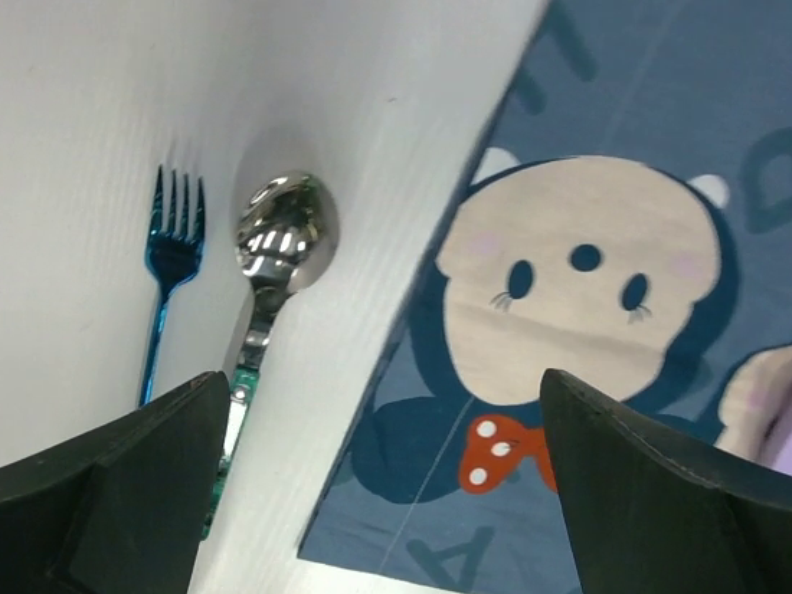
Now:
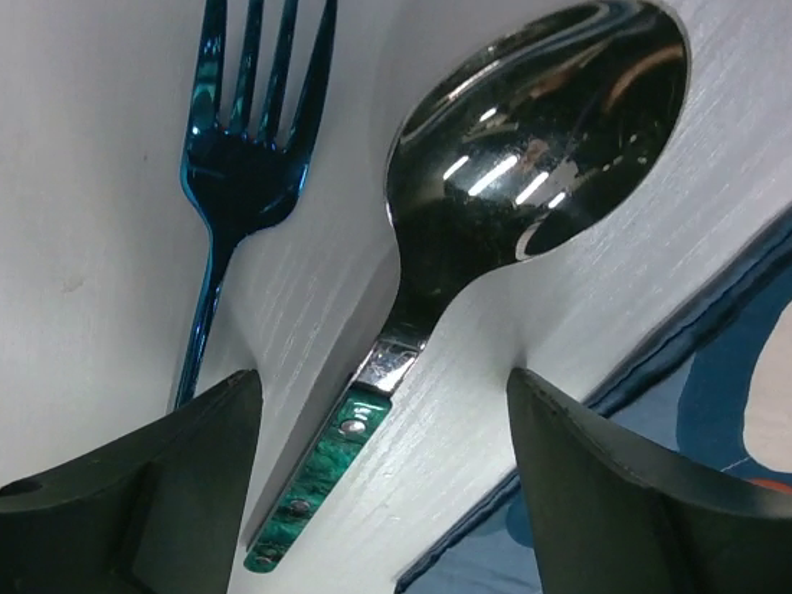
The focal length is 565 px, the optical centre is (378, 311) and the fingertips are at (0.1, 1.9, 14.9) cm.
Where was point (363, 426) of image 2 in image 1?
[246, 392]
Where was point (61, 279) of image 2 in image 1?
[77, 324]
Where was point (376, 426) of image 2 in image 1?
[254, 391]
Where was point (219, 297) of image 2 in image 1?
[164, 323]
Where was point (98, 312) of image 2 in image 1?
[96, 342]
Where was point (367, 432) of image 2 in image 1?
[249, 395]
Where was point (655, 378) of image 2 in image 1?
[396, 346]
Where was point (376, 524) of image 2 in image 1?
[273, 484]
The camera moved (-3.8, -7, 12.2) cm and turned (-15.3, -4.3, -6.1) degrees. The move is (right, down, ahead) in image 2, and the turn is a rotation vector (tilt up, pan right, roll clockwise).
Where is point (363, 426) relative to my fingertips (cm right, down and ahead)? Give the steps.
In image 1: (246, 392)
Lens distortion: small
Without the rotation = (246, 392) rotated by (15.3, 4.3, 6.1) degrees = (290, 228)
Shift in y = 228 - 426 = -198 px
Pixels from centre = 228 - 311 = -83 px
Depth = (focal length * move down - pixels from centre * move ahead) / shift = (565 * (-7) - (-83) * 12.2) / (-198) = (-3955 - (-1012.6)) / (-198) = -2942.4 / (-198) = 14.9 cm
Right of the camera = (x - centre x) * depth / focal length = (363 - 378) * 14.9 / 565 = -0.4 cm
Down from the camera = (y - centre y) * depth / focal length = (426 - 311) * 14.9 / 565 = 3.0 cm
Offset = (right, down, depth) - fingertips = (-0.4, 3.0, 14.9) - (0.1, 1.9, 14.9) = (-0.5, 1.1, 0.0) cm
Between the fingers? yes
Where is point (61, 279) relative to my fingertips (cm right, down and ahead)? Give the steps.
In image 1: (77, 324)
Lens distortion: small
Without the rotation = (77, 324) rotated by (15.3, 4.3, 6.1) degrees = (128, 142)
Shift in y = 142 - 279 = -137 px
Pixels from centre = 142 - 311 = -169 px
Depth = (focal length * move down - pixels from centre * move ahead) / shift = (565 * (-7) - (-169) * 12.2) / (-137) = (-3955 - (-2061.8)) / (-137) = -1893.2 / (-137) = 13.8 cm
Right of the camera = (x - centre x) * depth / focal length = (61 - 378) * 13.8 / 565 = -7.7 cm
Down from the camera = (y - centre y) * depth / focal length = (279 - 311) * 13.8 / 565 = -0.8 cm
Offset = (right, down, depth) - fingertips = (-7.7, -0.8, 13.8) - (0.1, 1.9, 14.9) = (-7.8, -2.7, -1.1) cm
Between the fingers? no
